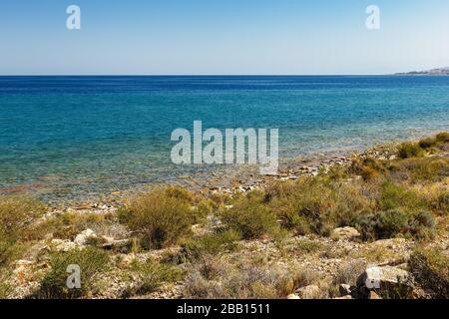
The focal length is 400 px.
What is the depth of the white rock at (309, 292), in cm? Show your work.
Endpoints: (295, 293), (320, 290)
Actual size: about 33.9 cm
Size in the image = sqrt((320 - 295)^2 + (293 - 290)^2) = 25 px
Distance = focal length * actual size / size in the image = 400 * 33.9 / 25 = 542.4 cm
